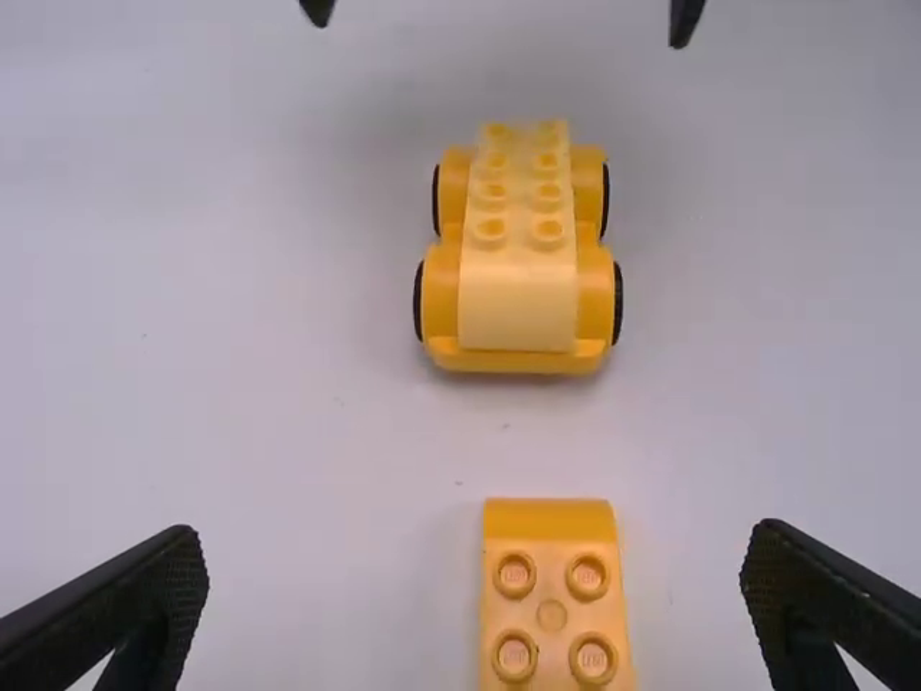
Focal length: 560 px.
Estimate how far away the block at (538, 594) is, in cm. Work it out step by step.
True span ≈ 3.1 cm
Opposite edges: (481, 594), (623, 594)
Span in the image = 623 − 481 = 142 px
Distance = focal length × true span / span in the image = 560 × 3.1 / 142 = 12.2 cm
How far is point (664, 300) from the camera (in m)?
0.191
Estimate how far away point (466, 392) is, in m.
0.175
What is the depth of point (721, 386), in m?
0.171
